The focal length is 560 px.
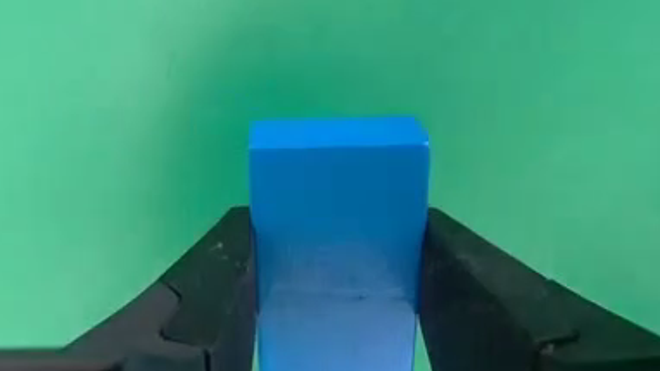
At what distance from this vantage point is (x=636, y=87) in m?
0.137

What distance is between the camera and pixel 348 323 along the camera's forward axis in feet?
0.332

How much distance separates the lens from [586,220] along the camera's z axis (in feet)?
0.467

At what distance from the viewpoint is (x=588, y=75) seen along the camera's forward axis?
134 mm

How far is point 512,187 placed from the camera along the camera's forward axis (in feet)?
0.455

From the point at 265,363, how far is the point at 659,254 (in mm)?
104

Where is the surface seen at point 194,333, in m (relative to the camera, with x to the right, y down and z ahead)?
(-0.015, 0.017, 0.063)

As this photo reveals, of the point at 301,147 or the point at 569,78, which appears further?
the point at 569,78

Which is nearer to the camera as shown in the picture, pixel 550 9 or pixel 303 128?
pixel 303 128

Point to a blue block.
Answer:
(339, 261)

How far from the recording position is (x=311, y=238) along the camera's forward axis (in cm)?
9.4

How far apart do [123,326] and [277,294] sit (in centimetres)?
3.7

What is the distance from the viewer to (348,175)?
91 mm

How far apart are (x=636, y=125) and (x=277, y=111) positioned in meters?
0.086

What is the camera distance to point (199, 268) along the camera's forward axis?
0.260ft

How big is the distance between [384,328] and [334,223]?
2.2 cm

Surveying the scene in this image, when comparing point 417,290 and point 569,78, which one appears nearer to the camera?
point 417,290

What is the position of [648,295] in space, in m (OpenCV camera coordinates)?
(0.080, 0.028, 0.150)
